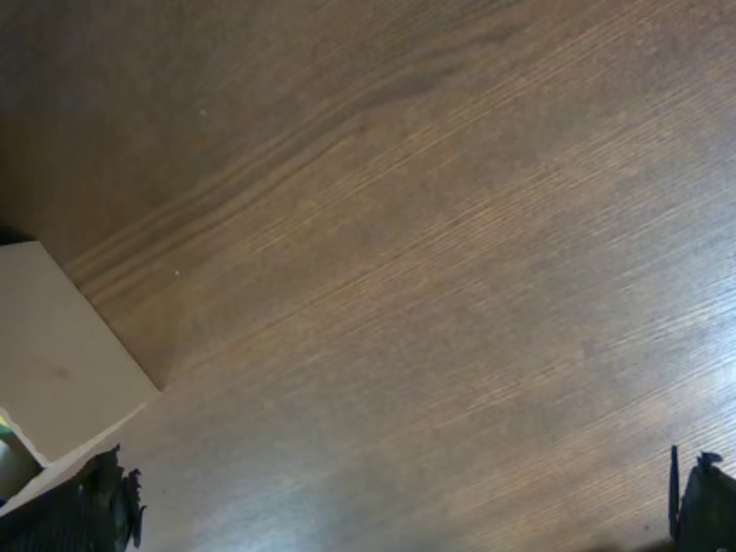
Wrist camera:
<question>What's the spatial distance between pixel (561, 507) and the box at (21, 339)?
A. 34.3 centimeters
B. 16.6 centimeters
C. 70.5 centimeters</question>
<answer>A</answer>
<question>Could you estimate how far the box at (21, 339) is from the camera?
A. 63.3 centimeters
B. 18.1 centimeters
C. 33.9 centimeters</question>
<answer>C</answer>
<question>How far away does pixel (422, 118) sit from the point where this was shot?
A. 21.3 centimeters
B. 73.6 centimeters
C. 48.7 centimeters
D. 32.2 centimeters</question>
<answer>D</answer>
<question>From the camera's point of view, is pixel (113, 365) more than 60 centimeters away?
A. Yes
B. No</question>
<answer>B</answer>
<question>Guess how far pixel (445, 266) is from the lens.
A. 33.5 centimeters
B. 22.2 centimeters
C. 14.7 centimeters</question>
<answer>A</answer>
